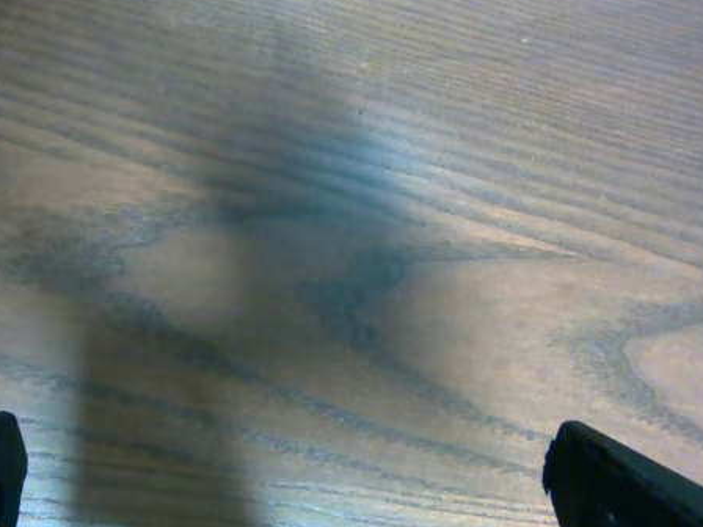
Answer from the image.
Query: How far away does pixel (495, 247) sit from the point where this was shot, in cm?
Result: 20.6 cm
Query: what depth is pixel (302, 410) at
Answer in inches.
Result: 6.7 in
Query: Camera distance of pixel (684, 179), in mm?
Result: 242 mm
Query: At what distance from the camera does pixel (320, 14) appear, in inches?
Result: 8.1 in
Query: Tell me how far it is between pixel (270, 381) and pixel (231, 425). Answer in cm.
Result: 1.9 cm
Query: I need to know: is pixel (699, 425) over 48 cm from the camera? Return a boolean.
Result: false
